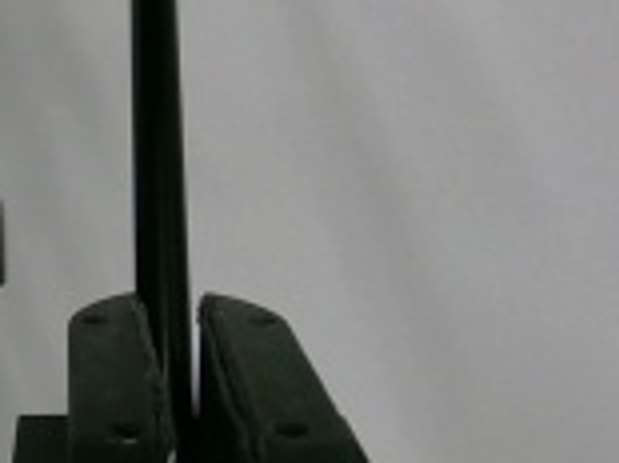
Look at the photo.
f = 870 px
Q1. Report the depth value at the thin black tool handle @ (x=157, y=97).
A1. From the viewpoint of this photo, the thin black tool handle @ (x=157, y=97) is 10.6 centimeters away.

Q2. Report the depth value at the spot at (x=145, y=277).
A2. From the viewpoint of this photo, the spot at (x=145, y=277) is 9.4 centimeters away.

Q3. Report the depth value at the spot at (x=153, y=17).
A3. From the viewpoint of this photo, the spot at (x=153, y=17) is 11.5 centimeters away.

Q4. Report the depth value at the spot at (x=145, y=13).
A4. From the viewpoint of this photo, the spot at (x=145, y=13) is 11.6 centimeters away.

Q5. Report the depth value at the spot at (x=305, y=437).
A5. From the viewpoint of this photo, the spot at (x=305, y=437) is 7.8 centimeters away.

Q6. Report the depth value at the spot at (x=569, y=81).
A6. From the viewpoint of this photo, the spot at (x=569, y=81) is 24.7 centimeters away.

